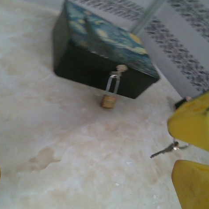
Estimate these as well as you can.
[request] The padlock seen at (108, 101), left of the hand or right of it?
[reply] right
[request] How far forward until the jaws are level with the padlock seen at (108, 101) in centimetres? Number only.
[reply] 26.8
